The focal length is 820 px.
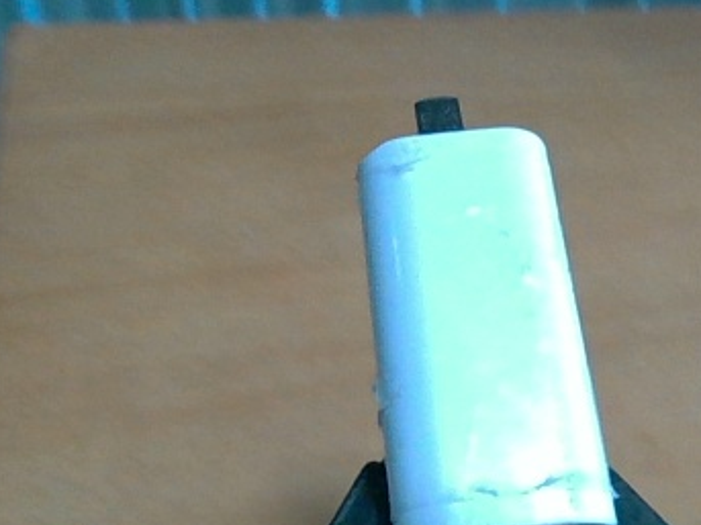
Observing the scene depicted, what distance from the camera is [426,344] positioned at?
8.7cm

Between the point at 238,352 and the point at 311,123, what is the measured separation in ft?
0.553

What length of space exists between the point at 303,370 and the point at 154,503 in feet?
0.219

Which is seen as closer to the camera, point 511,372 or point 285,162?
point 511,372

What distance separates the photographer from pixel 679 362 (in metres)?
0.287

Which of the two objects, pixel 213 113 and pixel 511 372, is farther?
pixel 213 113

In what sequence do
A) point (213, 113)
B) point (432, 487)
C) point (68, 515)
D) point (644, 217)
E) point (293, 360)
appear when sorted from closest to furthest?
point (432, 487)
point (68, 515)
point (293, 360)
point (644, 217)
point (213, 113)

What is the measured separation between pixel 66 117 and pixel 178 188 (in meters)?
0.086

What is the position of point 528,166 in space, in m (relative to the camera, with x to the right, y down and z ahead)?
(0.022, -0.012, 0.101)

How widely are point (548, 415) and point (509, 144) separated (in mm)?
37

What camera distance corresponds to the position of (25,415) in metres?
0.251

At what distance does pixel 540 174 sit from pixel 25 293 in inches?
9.49

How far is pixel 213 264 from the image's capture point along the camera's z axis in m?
0.315

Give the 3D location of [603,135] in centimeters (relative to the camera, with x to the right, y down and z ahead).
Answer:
(13.3, -6.6, 42.6)

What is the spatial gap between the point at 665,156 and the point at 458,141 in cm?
34.5

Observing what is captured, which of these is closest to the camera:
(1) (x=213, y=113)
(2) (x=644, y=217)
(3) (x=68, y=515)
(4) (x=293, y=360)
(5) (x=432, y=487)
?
(5) (x=432, y=487)

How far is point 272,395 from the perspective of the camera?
261 mm

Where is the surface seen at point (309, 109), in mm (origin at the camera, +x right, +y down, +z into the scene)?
(-20, -77, 424)

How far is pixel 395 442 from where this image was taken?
0.085 metres

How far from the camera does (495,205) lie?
0.317ft

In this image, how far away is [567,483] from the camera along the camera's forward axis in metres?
0.078

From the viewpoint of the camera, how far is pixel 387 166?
102 millimetres

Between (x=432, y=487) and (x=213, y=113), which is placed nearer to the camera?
(x=432, y=487)
